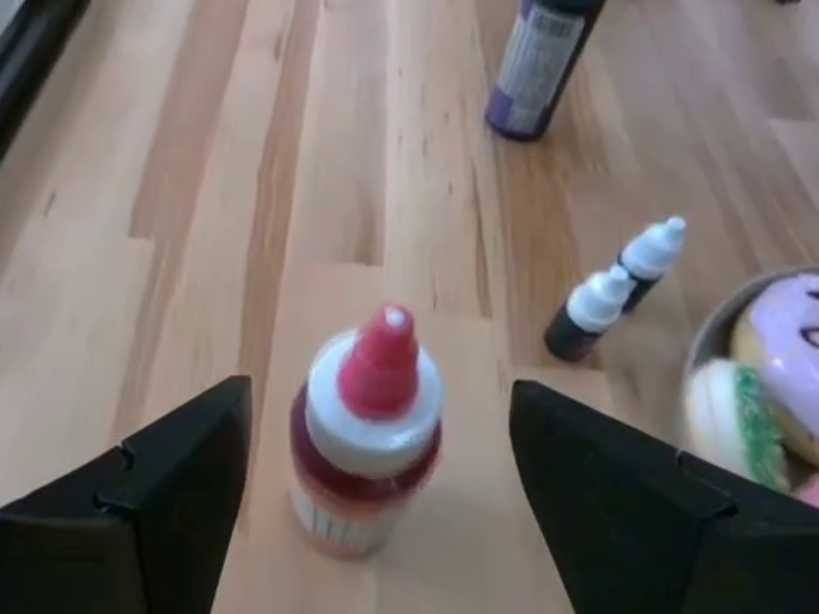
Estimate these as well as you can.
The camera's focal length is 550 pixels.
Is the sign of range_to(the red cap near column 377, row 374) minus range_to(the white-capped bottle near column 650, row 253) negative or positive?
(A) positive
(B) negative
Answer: (B)
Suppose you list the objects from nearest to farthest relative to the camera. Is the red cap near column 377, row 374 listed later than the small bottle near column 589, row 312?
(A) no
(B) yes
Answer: (A)
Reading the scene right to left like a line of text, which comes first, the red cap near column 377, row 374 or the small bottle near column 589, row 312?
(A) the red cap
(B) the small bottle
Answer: (B)
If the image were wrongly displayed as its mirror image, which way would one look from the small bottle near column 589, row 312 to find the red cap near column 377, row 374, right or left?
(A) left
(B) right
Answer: (B)
